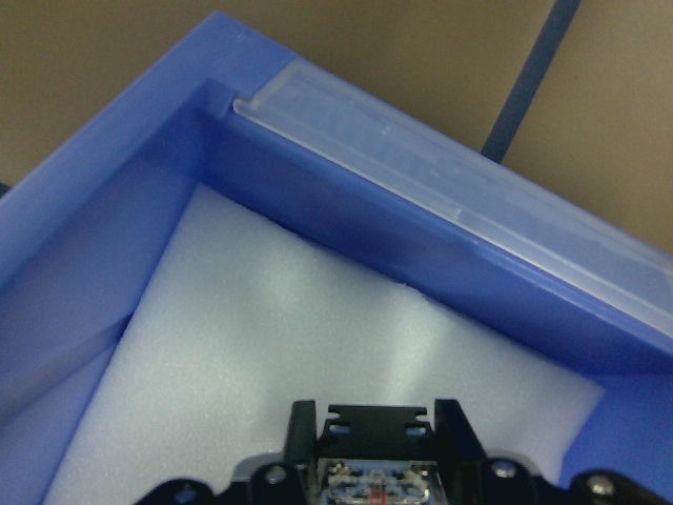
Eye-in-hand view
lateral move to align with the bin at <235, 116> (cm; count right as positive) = -4.0
